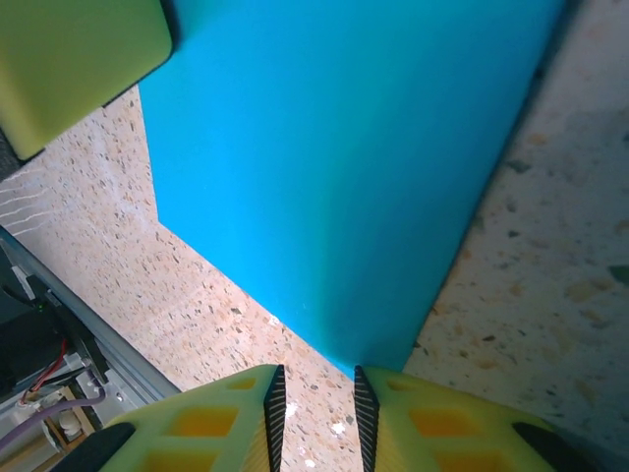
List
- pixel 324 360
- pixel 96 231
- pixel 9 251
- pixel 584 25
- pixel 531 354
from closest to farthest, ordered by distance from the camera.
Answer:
pixel 584 25 → pixel 531 354 → pixel 324 360 → pixel 96 231 → pixel 9 251

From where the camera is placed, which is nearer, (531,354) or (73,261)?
(531,354)

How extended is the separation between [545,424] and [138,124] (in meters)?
0.12

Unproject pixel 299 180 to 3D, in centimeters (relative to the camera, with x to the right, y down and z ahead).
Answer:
(-0.3, -1.2, 7.8)

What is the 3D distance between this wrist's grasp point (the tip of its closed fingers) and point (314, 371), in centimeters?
1.5

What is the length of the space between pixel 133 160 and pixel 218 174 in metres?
0.05

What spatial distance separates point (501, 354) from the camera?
63 millimetres

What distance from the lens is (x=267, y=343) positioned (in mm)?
120

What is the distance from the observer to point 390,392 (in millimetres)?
72

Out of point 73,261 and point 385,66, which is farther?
point 73,261

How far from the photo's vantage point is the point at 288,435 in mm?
141

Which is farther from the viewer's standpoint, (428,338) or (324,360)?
(324,360)

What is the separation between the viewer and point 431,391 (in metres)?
0.07

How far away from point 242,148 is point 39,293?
46.3 cm

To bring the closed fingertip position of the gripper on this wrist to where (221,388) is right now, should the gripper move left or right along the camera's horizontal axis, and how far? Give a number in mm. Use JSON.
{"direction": "left", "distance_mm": 20}

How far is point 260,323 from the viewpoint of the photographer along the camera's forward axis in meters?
0.12

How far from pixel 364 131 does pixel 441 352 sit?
0.04 metres

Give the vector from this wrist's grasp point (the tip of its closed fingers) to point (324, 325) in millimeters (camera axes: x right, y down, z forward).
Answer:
(1, -14, 1)

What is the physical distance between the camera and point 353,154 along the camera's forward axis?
6.6cm

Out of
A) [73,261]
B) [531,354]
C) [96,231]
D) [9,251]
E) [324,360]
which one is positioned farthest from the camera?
[9,251]

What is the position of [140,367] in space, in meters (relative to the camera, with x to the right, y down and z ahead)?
(-0.131, 0.095, 0.284)

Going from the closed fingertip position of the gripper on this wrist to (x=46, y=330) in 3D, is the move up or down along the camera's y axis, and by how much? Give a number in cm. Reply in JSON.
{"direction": "down", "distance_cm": 6.2}

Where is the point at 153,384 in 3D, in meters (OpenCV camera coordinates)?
(-0.117, 0.104, 0.275)

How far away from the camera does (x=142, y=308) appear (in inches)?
7.99

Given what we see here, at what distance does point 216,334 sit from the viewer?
147 millimetres

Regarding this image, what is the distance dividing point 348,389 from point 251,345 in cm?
4.2
